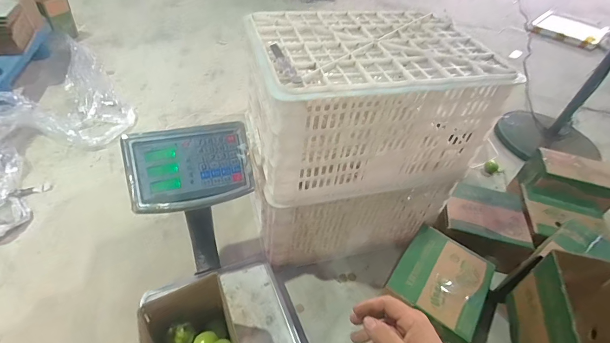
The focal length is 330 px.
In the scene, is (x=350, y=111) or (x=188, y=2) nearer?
(x=350, y=111)

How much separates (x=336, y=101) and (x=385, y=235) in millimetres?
524

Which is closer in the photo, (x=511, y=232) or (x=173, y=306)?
(x=173, y=306)

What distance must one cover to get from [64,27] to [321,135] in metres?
1.630

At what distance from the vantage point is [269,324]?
706 mm

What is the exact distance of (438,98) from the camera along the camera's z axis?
2.036 ft

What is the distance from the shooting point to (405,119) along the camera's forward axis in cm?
64.1

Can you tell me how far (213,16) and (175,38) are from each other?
335 mm

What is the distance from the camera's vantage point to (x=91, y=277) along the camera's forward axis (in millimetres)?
798

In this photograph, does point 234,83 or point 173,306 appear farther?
point 234,83

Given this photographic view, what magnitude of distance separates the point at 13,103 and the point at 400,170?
125.7 cm

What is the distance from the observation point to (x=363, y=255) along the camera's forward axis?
3.131ft

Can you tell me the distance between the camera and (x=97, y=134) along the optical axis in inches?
45.26

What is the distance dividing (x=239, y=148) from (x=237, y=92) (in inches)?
30.91

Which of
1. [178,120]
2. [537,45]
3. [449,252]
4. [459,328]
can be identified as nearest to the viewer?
[459,328]

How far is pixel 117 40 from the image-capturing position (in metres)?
1.621

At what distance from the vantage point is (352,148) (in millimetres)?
658

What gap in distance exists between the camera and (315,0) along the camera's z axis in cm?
228.8

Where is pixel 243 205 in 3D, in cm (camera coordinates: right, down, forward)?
(-18.8, 10.2, 99.6)

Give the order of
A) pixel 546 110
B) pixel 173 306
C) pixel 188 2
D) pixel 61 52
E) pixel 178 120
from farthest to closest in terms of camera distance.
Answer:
pixel 188 2 > pixel 546 110 > pixel 61 52 > pixel 178 120 > pixel 173 306

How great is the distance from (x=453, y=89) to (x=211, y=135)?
0.473 m

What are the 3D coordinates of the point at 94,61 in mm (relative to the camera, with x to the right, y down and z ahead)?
(-950, -494, 1455)

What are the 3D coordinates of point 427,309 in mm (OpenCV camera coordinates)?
(265, 300, 720)
